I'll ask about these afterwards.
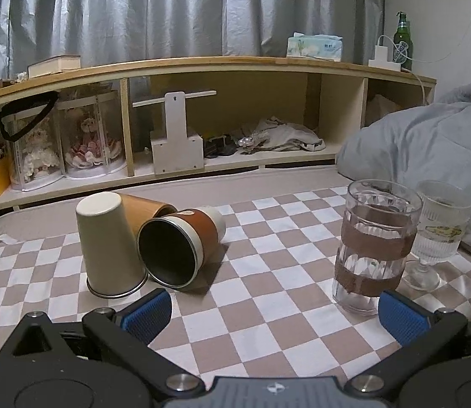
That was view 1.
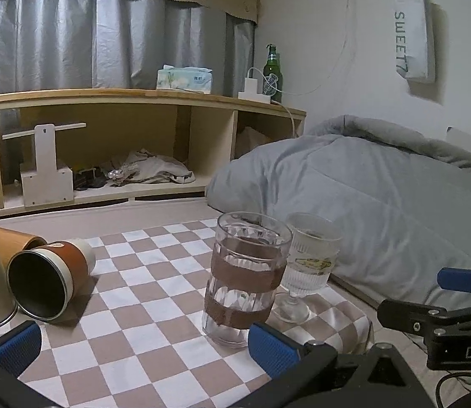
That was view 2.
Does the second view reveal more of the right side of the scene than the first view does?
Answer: yes
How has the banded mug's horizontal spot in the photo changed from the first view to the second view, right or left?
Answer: left
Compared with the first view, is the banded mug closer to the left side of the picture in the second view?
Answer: yes
